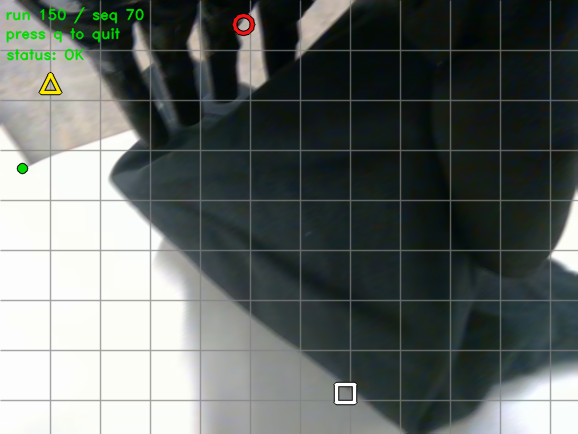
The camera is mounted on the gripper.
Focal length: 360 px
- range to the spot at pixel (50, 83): 67.2 centimetres.
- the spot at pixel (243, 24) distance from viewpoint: 68.7 centimetres.
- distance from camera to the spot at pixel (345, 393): 24.9 centimetres.
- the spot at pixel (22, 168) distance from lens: 68.5 centimetres.
